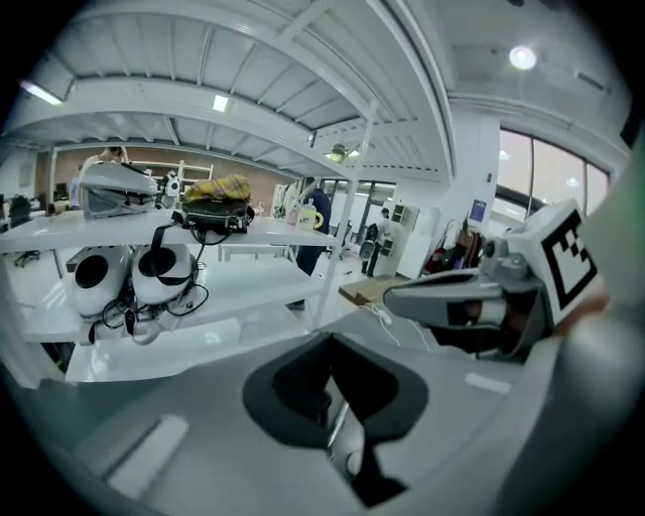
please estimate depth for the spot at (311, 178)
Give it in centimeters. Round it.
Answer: ~125 cm
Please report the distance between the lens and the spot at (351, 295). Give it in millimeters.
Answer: ~2242 mm
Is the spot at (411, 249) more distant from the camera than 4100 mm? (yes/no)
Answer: no
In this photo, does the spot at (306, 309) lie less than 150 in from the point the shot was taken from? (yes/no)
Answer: yes
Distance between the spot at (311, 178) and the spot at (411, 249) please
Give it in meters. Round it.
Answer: ~2.85 m
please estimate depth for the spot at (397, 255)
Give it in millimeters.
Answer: ~3430 mm
